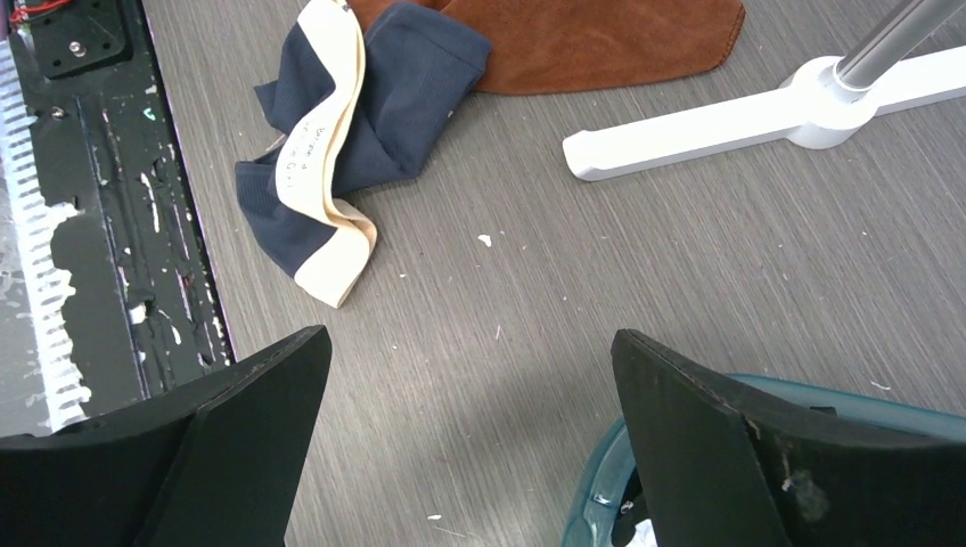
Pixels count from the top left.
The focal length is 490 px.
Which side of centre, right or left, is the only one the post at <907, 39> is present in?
right
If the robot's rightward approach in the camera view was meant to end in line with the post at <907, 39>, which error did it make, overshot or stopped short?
stopped short
